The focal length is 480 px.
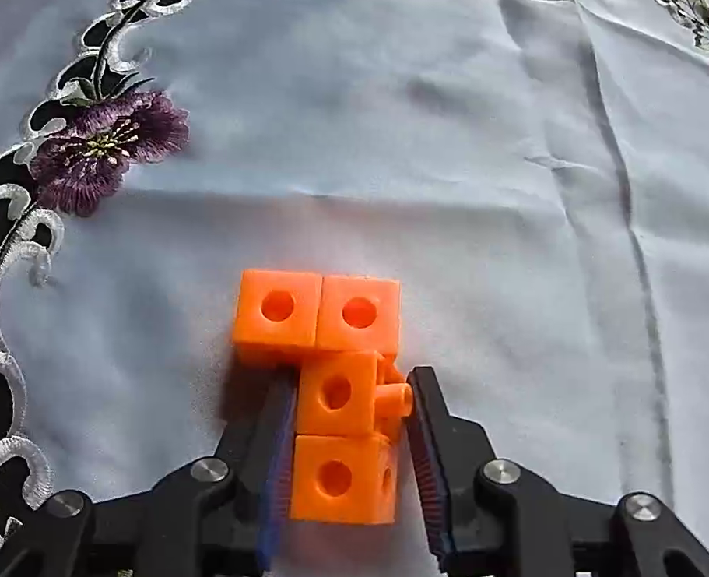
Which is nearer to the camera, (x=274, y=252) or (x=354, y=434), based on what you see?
(x=354, y=434)

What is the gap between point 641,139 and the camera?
17.8 centimetres

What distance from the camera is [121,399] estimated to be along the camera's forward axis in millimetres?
115

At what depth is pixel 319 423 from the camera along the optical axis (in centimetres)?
10.5

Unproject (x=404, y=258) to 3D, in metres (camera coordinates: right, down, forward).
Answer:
(0.015, -0.009, 0.142)

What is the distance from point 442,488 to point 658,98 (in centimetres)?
22.3

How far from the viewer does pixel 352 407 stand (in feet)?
0.342

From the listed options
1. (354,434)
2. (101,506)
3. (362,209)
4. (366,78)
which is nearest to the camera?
(101,506)

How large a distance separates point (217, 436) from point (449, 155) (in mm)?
118

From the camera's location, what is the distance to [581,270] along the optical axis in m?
0.149

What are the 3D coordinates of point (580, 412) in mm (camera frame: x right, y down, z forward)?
(67, 38, 129)

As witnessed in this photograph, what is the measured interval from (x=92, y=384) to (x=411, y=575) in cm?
9.8

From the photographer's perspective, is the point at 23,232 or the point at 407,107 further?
the point at 407,107

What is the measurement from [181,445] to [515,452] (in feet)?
0.292

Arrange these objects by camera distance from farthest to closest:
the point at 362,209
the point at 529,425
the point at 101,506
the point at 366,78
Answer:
the point at 366,78 → the point at 362,209 → the point at 529,425 → the point at 101,506

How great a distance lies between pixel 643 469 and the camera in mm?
123

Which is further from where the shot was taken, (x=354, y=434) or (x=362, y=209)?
(x=362, y=209)

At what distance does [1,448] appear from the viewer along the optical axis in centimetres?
10.3

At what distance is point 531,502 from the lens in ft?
0.234

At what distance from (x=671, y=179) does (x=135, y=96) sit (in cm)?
22.4

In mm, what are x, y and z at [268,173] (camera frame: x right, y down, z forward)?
(-28, -37, 149)

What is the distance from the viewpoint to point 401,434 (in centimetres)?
11.8

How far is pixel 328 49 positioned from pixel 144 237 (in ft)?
0.344
